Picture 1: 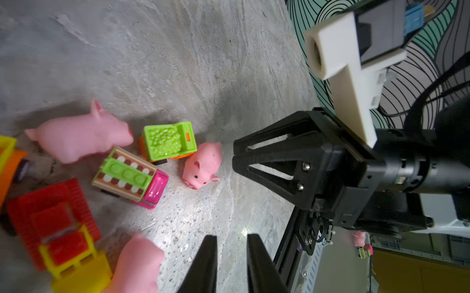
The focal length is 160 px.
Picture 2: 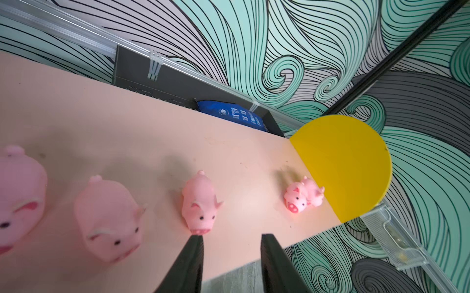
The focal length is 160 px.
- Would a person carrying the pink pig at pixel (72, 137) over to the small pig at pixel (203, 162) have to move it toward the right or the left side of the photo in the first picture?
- right
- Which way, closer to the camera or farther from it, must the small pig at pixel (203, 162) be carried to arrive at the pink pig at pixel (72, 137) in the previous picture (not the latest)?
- closer
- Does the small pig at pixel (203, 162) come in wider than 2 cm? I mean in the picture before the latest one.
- yes
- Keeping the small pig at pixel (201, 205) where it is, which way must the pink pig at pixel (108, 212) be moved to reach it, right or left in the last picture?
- right
